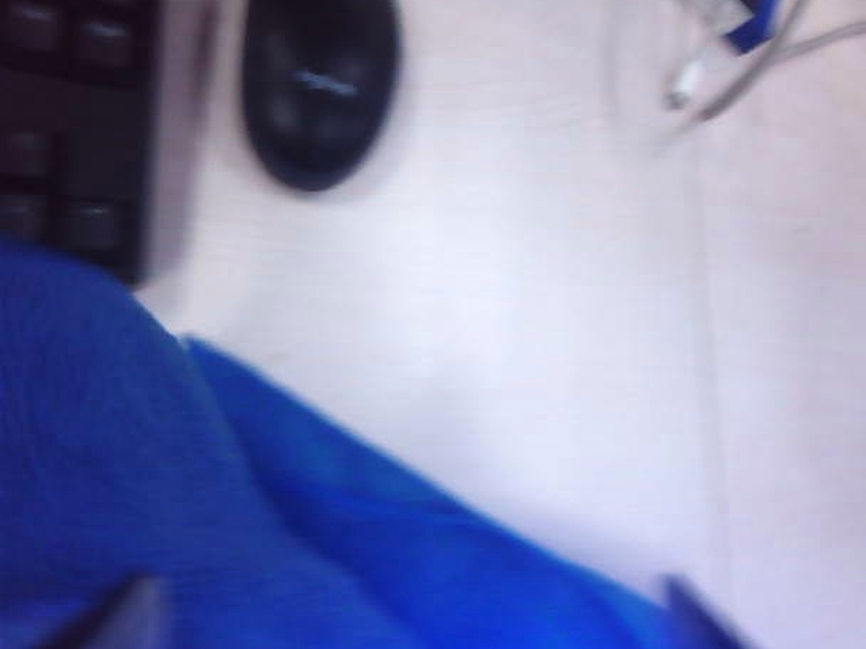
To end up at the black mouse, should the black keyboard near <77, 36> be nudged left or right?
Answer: right
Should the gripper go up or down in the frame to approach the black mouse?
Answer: up
